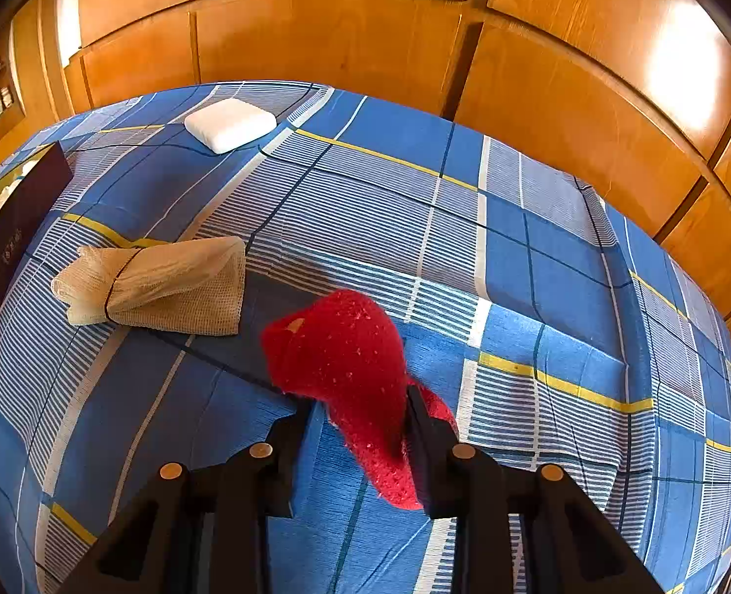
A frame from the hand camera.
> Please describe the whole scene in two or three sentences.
A black two-fingered gripper is around a soft red item above a blue plaid fabric with white, black and yellow lines. A tan bundle with a dark band around it and a white rounded block lie further back, and part of a dark box shows at the left edge. Glossy orange-brown wooden panels run along the back.
> how far away is the surface at (211, 410) from the camera in this shot
I need it in inches. Roughly is fine. Number only.
4
> From where this photo was taken, how far away is the surface at (324, 340)? I need it in inches. Roughly is fine. Number only.
4
> Of the two, the red cloth seen at (348, 363) and the bedsheet seen at (516, 265), which one is farther back?
bedsheet
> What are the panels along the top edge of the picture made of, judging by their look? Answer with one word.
Wood
